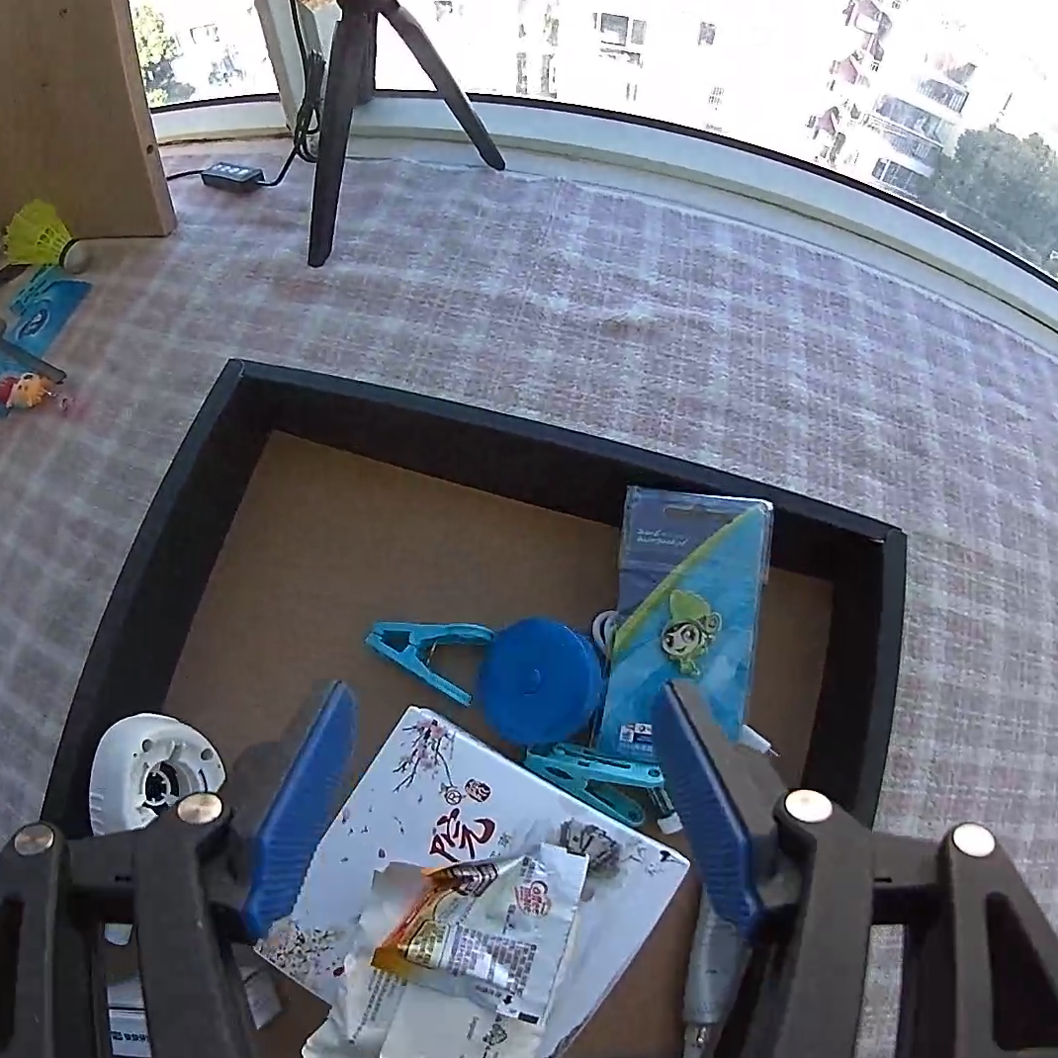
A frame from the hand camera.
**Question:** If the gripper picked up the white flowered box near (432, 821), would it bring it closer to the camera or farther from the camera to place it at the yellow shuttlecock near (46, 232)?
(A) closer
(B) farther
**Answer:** B

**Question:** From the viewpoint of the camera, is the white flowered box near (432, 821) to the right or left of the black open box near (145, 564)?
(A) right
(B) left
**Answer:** A

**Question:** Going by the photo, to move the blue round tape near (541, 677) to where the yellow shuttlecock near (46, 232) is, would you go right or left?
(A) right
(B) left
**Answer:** B

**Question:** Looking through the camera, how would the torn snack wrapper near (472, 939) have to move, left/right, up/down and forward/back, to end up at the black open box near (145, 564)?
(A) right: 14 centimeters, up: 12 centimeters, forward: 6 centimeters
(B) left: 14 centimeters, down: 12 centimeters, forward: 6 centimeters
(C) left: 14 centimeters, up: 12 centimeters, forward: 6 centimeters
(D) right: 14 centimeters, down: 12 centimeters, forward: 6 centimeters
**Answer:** C

